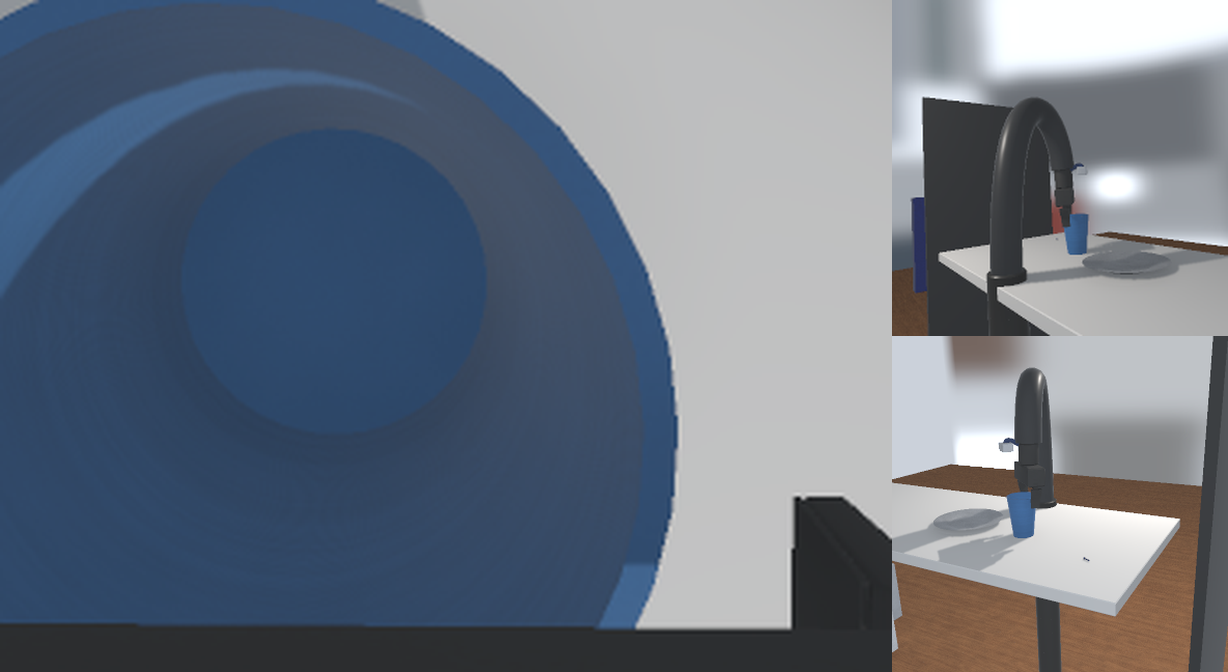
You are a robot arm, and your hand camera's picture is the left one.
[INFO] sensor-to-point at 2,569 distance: 15.3 centimetres
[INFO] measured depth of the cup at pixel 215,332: 23.3 centimetres
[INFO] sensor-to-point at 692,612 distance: 24.3 centimetres
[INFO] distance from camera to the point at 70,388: 18.4 centimetres
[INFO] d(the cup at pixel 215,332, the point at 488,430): 6.0 centimetres
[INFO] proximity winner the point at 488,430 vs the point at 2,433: the point at 2,433
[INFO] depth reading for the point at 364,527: 19.5 centimetres
